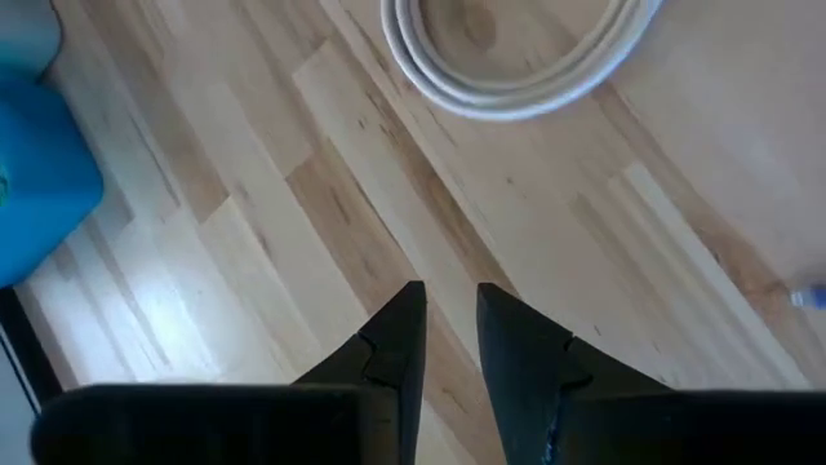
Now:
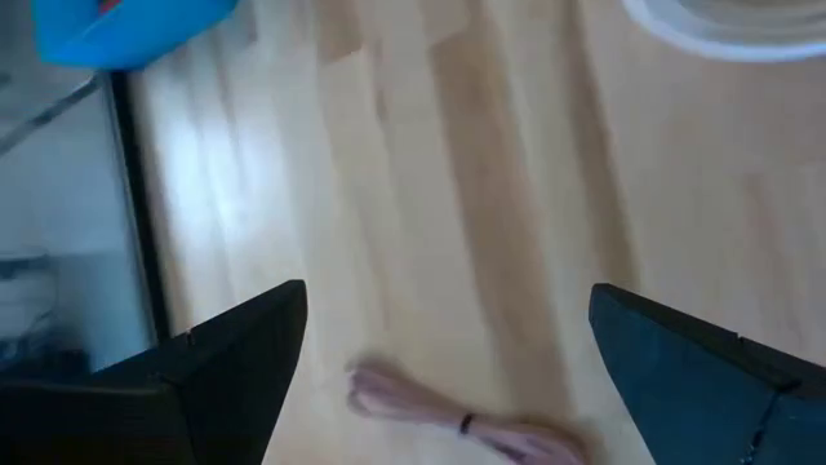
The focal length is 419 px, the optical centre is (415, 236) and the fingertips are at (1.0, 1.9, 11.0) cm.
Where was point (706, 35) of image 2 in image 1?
[497, 108]
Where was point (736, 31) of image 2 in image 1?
[515, 98]
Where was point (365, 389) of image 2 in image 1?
out of view
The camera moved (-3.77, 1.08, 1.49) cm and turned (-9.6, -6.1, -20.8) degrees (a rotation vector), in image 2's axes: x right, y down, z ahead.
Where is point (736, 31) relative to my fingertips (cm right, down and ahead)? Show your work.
Match in image 1: (515, 98)
Lens distortion: small
Corrected for the turn = (515, 98) rotated by (9.6, 6.1, 20.8) degrees = (632, 69)
Disparity in x = 632 - 736 = -104 px
Pixels from centre = 632 - 415 = 217 px
Depth = (focal length * move right - pixels from centre * move ahead) / disparity = (419 * (-3.77) - 217 * 1.49) / (-104) = (-1579.63 - 323.33) / (-104) = -1902.96 / (-104) = 18.3 cm
Right of the camera ≈ 14.2 cm
Down from the camera ≈ -9.1 cm
From the fingertips = (right, down, depth) - fingertips = (14.2, -9.1, 18.3) - (1.0, 1.9, 11.0) = (13.2, -11.0, 7.3) cm
Between the fingers? no
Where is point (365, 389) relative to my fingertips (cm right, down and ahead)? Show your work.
Match in image 1: out of view, so can't triangulate
Depth ≈ 28.5 cm
Right of the camera = (x - centre x) * depth / focal length = (365 - 415) * 28.5 / 419 = -3.4 cm
Down from the camera = (y - centre y) * depth / focal length = (389 - 236) * 28.5 / 419 = 10.4 cm
From the fingertips = (right, down, depth) - fingertips = (-3.4, 10.4, 28.5) - (1.0, 1.9, 11.0) = (-4.4, 8.5, 17.5) cm
Between the fingers? no
